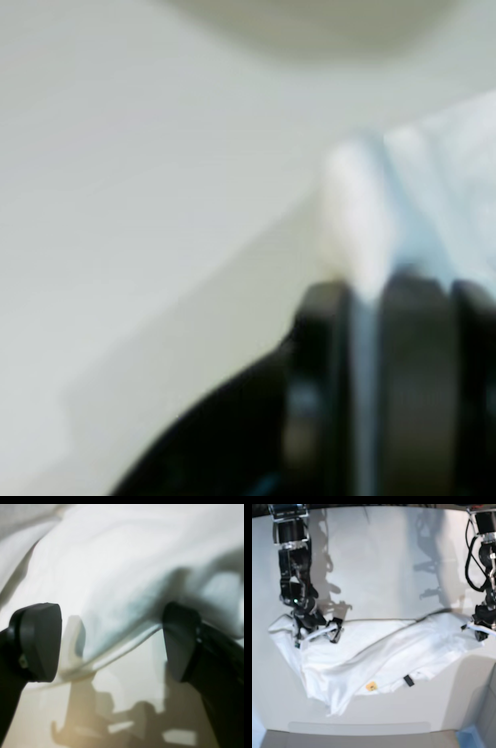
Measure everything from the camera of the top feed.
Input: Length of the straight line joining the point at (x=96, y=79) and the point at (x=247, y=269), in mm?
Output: 65 mm
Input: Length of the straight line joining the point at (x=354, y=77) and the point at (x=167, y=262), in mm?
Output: 75 mm
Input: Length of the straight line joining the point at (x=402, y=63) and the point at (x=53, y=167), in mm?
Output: 98 mm
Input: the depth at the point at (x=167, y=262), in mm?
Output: 227 mm
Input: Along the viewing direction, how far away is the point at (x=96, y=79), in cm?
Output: 24.8 cm
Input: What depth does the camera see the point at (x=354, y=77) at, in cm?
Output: 25.1 cm
